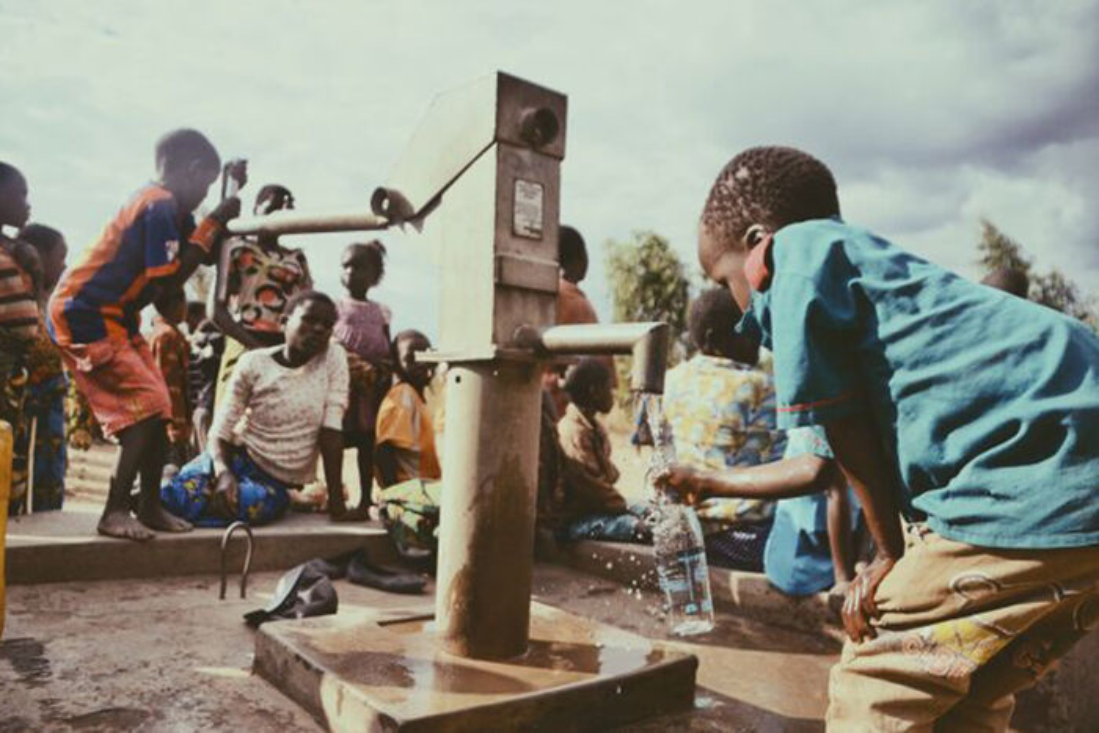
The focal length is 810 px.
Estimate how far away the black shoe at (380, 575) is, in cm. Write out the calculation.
Opposite edges: (347, 561), (422, 594)
Actual size parallel to the image plane: about 37.3 cm
Apparent size = sqrt((422 - 347)^2 + (594 - 561)^2) = 82 px
Depth = focal length * actual size / apparent size = 810 * 37.3 / 82 = 368.5 cm
